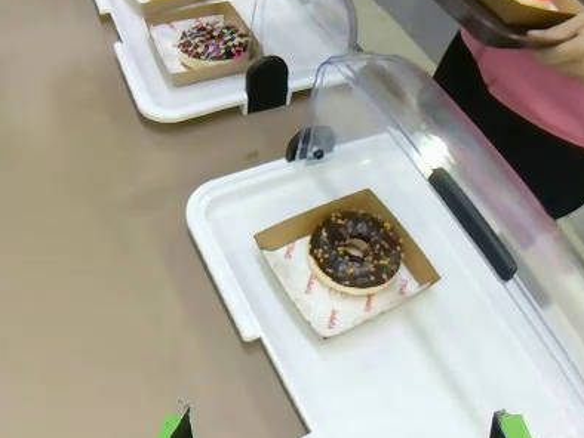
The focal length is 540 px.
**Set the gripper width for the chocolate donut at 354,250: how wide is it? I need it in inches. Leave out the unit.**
3.6

